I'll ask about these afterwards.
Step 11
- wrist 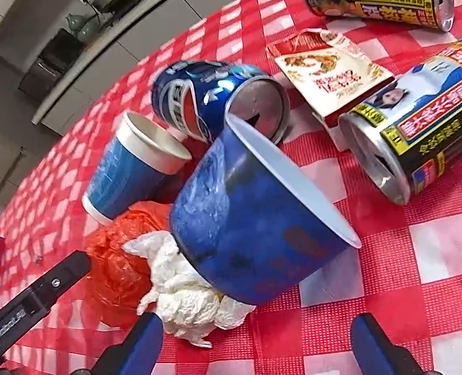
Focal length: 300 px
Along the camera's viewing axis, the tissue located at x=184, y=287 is 0.141 m out.
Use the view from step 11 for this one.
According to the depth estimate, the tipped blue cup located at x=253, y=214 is 0.101 m from the camera.
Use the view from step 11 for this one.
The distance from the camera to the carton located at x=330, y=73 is 0.174 m.
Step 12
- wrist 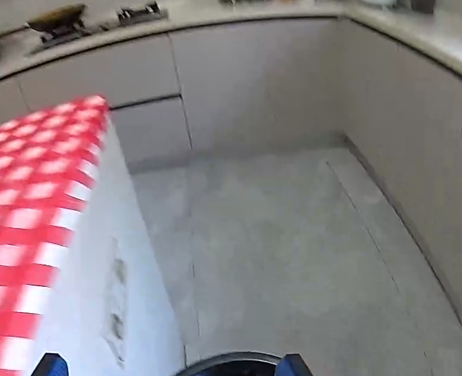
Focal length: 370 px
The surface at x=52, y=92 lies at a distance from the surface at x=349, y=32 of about 1.439 m.
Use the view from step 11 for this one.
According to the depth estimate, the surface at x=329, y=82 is 0.166 m from the camera.
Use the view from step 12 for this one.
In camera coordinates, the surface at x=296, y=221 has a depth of 1.640 m.
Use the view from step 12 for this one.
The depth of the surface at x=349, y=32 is 1.585 m.
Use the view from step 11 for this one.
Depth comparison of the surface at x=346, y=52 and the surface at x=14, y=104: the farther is the surface at x=14, y=104.
